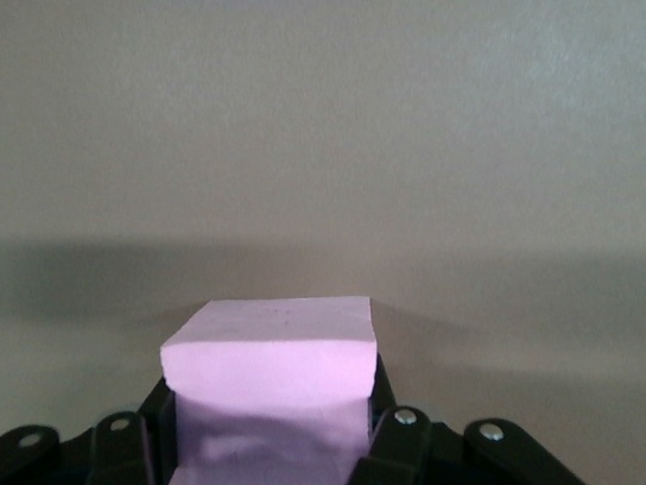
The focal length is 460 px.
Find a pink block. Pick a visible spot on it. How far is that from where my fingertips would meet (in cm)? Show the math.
Where the fingertips would meet: at (277, 372), depth: about 16.4 cm
Pink block: at (270, 378), depth: about 12.1 cm
Ahead = object depth - fingertip depth = 12.1 - 16.4 = -4.3 cm
Right of the fingertips: about 0.1 cm
Down from the fingertips: about -1.4 cm
Distance = sqrt(ahead^2 + right^2 + down^2) = sqrt((-4.3)^2 + 0.1^2 + (-1.4)^2) = 4.5 cm
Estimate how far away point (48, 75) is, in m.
0.193
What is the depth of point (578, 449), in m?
0.176
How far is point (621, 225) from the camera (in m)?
0.169
